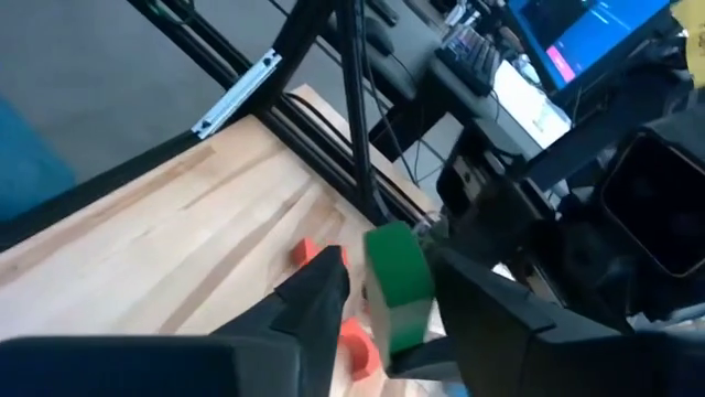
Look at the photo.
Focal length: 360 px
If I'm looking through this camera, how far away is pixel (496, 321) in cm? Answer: 7.7 cm.
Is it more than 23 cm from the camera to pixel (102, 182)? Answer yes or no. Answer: Yes.
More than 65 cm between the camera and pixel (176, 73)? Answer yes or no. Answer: Yes.
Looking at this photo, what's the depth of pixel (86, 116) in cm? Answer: 122.0 cm.
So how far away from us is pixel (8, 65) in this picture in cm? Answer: 116.1 cm.
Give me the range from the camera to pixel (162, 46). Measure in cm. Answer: 163.0 cm.
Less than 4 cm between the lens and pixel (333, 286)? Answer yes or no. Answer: No.
